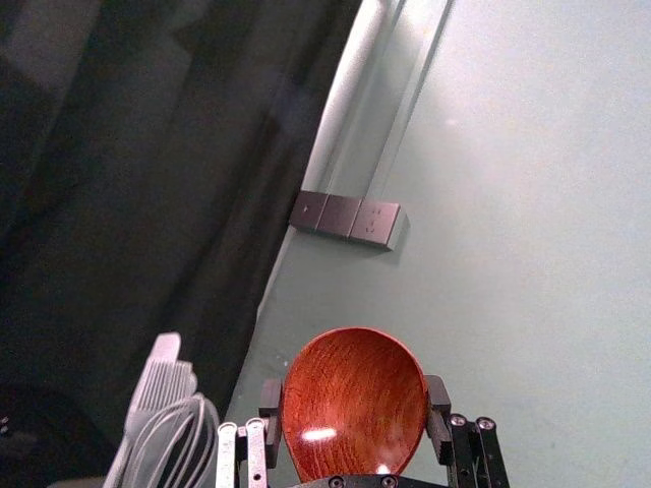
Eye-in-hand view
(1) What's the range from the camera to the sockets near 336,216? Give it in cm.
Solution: roughly 83.9 centimetres
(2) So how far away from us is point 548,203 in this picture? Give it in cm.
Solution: roughly 65.7 centimetres
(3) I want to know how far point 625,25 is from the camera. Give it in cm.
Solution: roughly 67.3 centimetres
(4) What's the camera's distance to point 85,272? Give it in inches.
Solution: roughly 27.8 inches
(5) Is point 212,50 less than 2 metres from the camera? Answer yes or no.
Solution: yes
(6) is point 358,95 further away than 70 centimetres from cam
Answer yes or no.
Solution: yes
